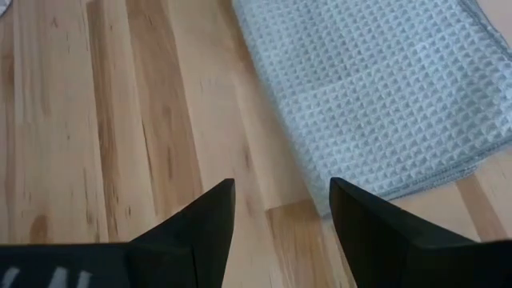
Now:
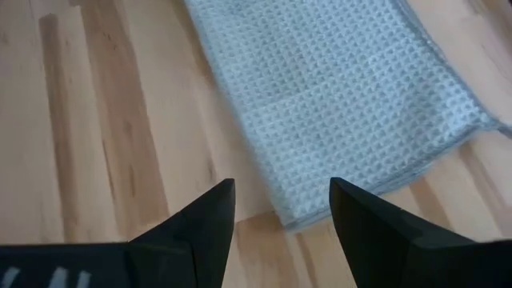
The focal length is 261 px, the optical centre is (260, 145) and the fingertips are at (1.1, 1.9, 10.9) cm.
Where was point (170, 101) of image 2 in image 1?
[209, 86]
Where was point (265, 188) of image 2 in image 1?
[303, 176]
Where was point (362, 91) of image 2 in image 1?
[408, 80]
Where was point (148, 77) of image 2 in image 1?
[187, 61]
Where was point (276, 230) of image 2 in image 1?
[312, 218]
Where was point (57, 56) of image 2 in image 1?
[102, 39]
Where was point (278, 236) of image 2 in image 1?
[314, 225]
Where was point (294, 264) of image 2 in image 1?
[329, 254]
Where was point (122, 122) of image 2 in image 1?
[161, 106]
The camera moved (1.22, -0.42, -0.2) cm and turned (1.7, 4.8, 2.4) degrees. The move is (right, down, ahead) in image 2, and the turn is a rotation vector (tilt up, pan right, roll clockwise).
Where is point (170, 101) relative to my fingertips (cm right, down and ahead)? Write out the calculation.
In image 1: (209, 86)
Lens distortion: small
With the camera's turn undone = (209, 86) rotated by (-1.7, -4.8, -2.4) degrees = (184, 96)
Shift in x = 184 − 170 = 14 px
Pixels from centre = 184 − 260 = -76 px
Depth = (focal length × move right − pixels from centre × move ahead) ÷ shift = (261 × 1.22 − (-76) × (-0.2)) ÷ 14 = (318.42 − 15.2) ÷ 14 = 303.22 ÷ 14 = 21.7 cm
Right of the camera = (x − centre x) × depth ÷ focal length = (170 − 260) × 21.7 ÷ 261 = -7.5 cm
Down from the camera = (y − centre y) × depth ÷ focal length = (101 − 145) × 21.7 ÷ 261 = -3.7 cm
From the fingertips = (right, down, depth) − fingertips = (-7.5, -3.7, 21.7) − (1.1, 1.9, 10.9) = (-8.6, -5.6, 10.8) cm
Would closing now pinch that exact spot? no
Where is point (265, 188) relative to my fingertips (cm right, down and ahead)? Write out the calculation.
In image 1: (303, 176)
Lens distortion: small, but the shift is too small to rely on once the turn is undone
Depth ≈ 19.7 cm
Right of the camera = (x − centre x) × depth ÷ focal length = (265 − 260) × 19.7 ÷ 261 = 0.4 cm
Down from the camera = (y − centre y) × depth ÷ focal length = (188 − 145) × 19.7 ÷ 261 = 3.2 cm
From the fingertips = (right, down, depth) − fingertips = (0.4, 3.2, 19.7) − (1.1, 1.9, 10.9) = (-0.7, 1.3, 8.8) cm
Would closing now pinch that exact spot? no
